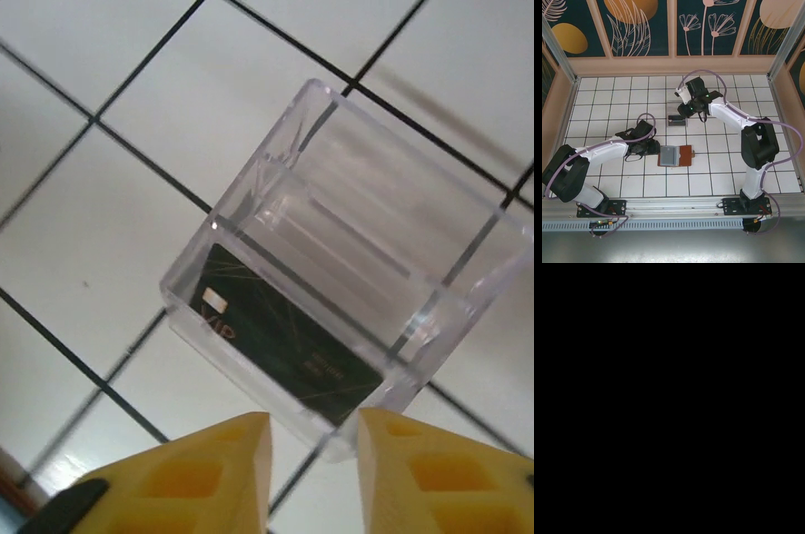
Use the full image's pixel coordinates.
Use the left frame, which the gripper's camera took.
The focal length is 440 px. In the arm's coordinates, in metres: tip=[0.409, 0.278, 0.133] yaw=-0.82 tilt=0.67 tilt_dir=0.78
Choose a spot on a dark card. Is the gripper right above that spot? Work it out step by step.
Dark card: at (284, 356)
Where the gripper would land: (319, 400)
Gap right in the image ≈ -0.013 m
Gap up in the image ≈ 0.018 m
Image right, in the arm's axes = (cos(yaw), sin(yaw)) = (cos(-0.82), sin(-0.82)) = (0.682, -0.731)
Image up, in the arm's axes = (-sin(yaw), cos(yaw)) = (0.731, 0.682)
Move = gap right × image right + gap up × image up = -0.013 × (0.682, -0.731) + 0.018 × (0.731, 0.682) = (0.004, 0.022) m
New position = tip + move = (0.409, 0.278) + (0.004, 0.022) = (0.413, 0.300) m
Distance to move = √(0.004² + 0.022²) = 0.022 m
Lined up (within 0.02 m)? 0.022 ≥ 0.02, so no
